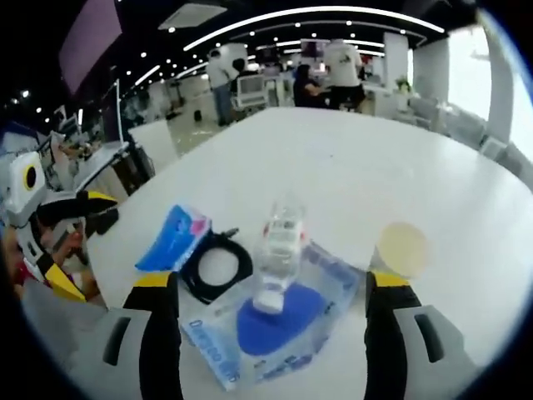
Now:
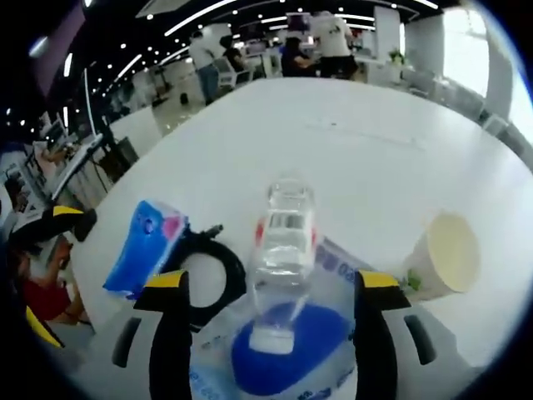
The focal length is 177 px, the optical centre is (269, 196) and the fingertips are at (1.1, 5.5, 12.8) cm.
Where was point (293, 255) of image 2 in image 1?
[286, 246]
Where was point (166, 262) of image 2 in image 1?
[193, 252]
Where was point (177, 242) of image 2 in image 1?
[202, 238]
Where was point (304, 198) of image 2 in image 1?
[298, 212]
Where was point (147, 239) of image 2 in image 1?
[178, 235]
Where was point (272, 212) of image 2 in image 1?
[275, 219]
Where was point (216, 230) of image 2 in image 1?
[233, 232]
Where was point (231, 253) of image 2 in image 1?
[243, 249]
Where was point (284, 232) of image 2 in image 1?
[281, 231]
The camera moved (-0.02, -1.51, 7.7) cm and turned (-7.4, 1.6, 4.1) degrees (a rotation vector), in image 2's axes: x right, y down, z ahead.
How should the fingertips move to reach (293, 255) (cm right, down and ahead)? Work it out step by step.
In image 1: (286, 246)
Lens distortion: small
Without the rotation = (286, 246) rotated by (7.4, -1.6, -4.1) degrees = (283, 221)
Parallax in y = 221 − 255 = -34 px
Pixels from centre = 221 − 196 = 25 px
Depth = (focal length × move down − pixels from centre × move ahead) ÷ parallax = (177 × (-1.51) − 25 × 7.7) ÷ (-34) = (-267.27 − 192.5) ÷ (-34) = -459.77 ÷ (-34) = 13.5 cm
Right of the camera ≈ 1.9 cm
Down from the camera ≈ 4.7 cm
From the fingertips = (right, down, depth) − fingertips = (1.9, 4.7, 13.5) − (1.1, 5.5, 12.8) = (0.8, -0.8, 0.7) cm
Would the fingertips close on that exact spot? maybe
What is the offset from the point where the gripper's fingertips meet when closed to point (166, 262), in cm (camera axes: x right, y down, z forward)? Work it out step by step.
In image 1: (193, 252)
Lens distortion: too large to triangulate
Estimated depth ≈ 15.8 cm
Right of the camera ≈ -11.1 cm
Down from the camera ≈ 7.0 cm
From the fingertips = (right, down, depth) − fingertips = (-11.1, 7.0, 15.8) − (1.1, 5.5, 12.8) = (-12.2, 1.5, 3.0) cm
Would the fingertips close on that exact spot? no
